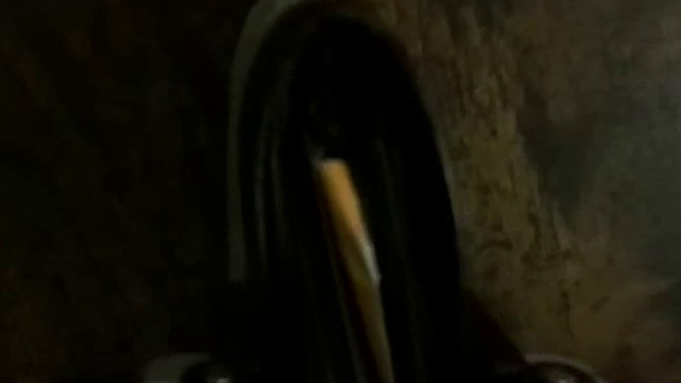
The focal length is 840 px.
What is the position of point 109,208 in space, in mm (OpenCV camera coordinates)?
(-60, 4, 214)

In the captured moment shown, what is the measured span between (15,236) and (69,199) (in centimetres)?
1.8

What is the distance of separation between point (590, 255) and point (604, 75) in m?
0.050

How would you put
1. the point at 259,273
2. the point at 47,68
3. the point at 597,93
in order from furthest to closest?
the point at 597,93, the point at 47,68, the point at 259,273

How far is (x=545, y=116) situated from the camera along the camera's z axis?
0.241 meters

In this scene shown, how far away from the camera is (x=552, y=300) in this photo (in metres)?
0.255

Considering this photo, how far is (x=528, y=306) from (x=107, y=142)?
0.129 m

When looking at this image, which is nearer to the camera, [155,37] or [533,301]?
[155,37]

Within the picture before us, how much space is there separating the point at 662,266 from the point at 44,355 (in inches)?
6.91

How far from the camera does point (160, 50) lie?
20.8 centimetres

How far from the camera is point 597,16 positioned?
0.774 feet

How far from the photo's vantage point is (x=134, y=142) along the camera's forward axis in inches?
8.32

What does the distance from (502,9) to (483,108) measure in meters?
0.025

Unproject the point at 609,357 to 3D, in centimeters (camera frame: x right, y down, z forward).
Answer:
(7.8, 4.9, 26.3)

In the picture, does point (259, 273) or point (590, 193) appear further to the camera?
point (590, 193)

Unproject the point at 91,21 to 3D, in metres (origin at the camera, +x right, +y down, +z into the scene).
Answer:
(-0.061, -0.042, 0.203)

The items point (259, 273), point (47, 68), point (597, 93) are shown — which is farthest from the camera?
point (597, 93)

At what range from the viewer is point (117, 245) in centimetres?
21.7

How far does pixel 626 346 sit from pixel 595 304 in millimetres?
17

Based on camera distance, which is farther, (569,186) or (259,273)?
(569,186)

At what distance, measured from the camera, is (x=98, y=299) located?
220 mm

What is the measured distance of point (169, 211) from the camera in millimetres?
217

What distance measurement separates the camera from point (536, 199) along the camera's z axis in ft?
0.809
